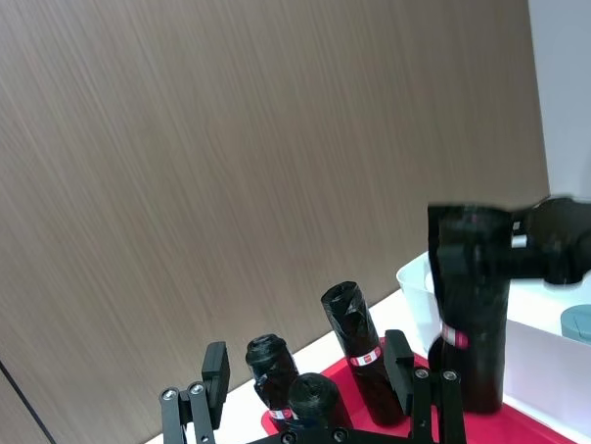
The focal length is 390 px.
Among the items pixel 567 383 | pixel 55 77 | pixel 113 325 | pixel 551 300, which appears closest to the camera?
pixel 567 383

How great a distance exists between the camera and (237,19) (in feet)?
1.680

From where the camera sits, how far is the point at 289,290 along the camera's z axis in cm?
59.6

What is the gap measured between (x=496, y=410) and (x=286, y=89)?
0.457m

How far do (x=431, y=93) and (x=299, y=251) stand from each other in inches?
14.04

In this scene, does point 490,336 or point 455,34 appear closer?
point 490,336

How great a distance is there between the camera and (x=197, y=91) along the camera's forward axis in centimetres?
50.5

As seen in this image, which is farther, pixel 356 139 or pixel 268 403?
pixel 356 139

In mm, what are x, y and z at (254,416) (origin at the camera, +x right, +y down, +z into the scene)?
(-56, 267, 528)

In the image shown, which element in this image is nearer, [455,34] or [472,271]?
[472,271]

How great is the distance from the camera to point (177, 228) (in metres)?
0.514

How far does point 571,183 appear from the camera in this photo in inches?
31.03

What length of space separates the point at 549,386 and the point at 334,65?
48.3cm

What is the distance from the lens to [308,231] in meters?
0.601

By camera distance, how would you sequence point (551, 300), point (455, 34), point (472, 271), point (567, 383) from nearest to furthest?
point (472, 271) < point (567, 383) < point (551, 300) < point (455, 34)

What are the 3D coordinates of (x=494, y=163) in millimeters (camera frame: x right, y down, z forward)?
(389, -115, 754)

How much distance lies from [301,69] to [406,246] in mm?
351

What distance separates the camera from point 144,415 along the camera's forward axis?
1.684 feet

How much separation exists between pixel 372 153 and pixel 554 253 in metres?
0.430

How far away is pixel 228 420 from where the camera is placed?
0.533m

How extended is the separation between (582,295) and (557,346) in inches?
8.63

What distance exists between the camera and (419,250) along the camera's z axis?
70.5 centimetres

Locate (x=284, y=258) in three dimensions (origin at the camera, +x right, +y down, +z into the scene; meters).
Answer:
(-0.017, 0.055, 0.587)
